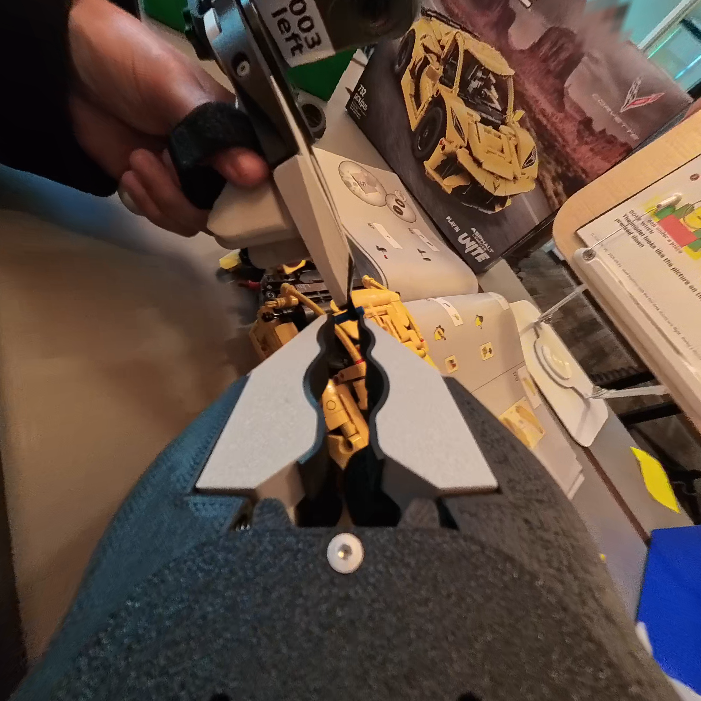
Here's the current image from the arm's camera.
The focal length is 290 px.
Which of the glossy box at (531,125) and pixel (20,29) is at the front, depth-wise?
pixel (20,29)

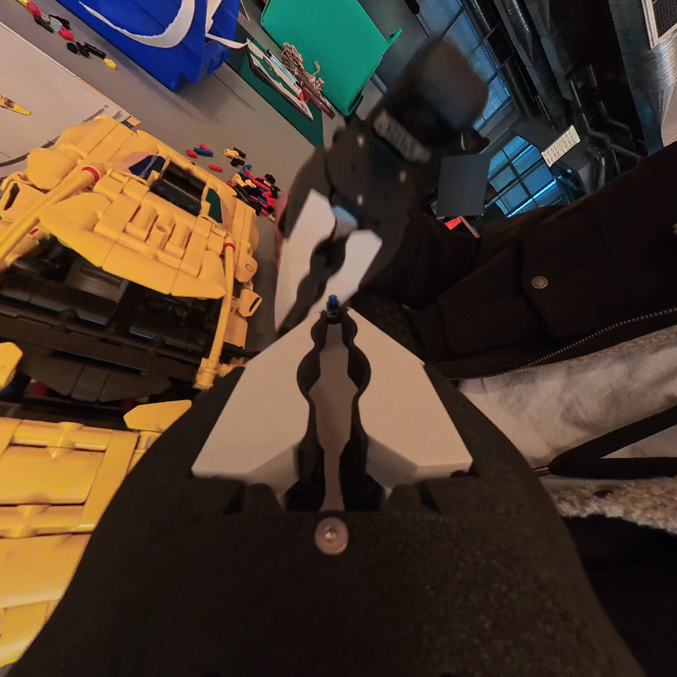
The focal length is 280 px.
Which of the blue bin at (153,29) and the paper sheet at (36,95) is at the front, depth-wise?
the paper sheet

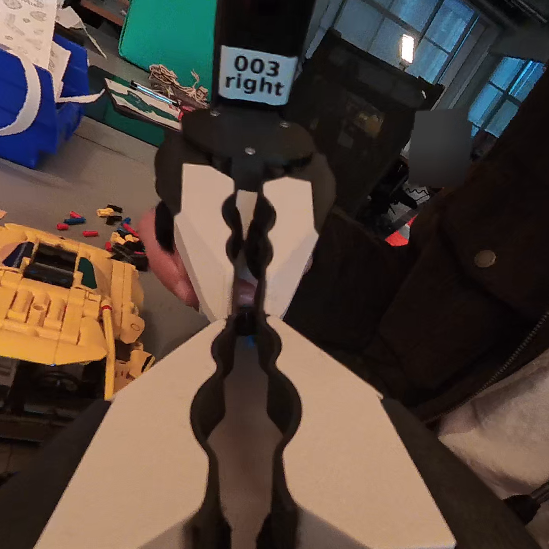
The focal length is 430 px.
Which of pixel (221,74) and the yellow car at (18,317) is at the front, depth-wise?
the yellow car at (18,317)

